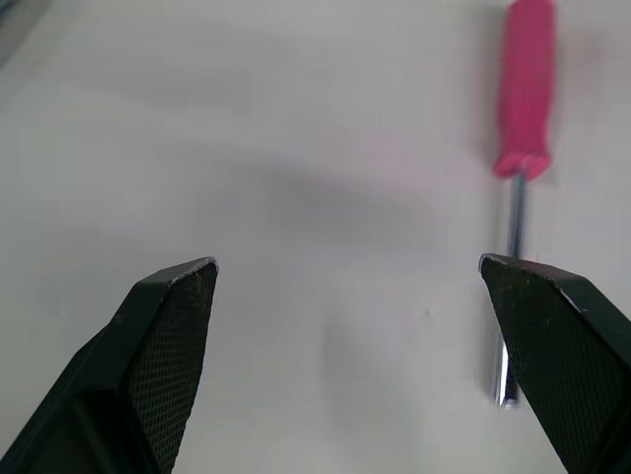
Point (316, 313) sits 5.6 inches from the camera.
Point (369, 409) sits 5.2 inches from the camera.
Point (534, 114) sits 6.2 inches from the camera.
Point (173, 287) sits 2.9 inches from the camera.
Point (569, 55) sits 6.8 inches from the camera.
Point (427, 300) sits 5.6 inches from the camera.
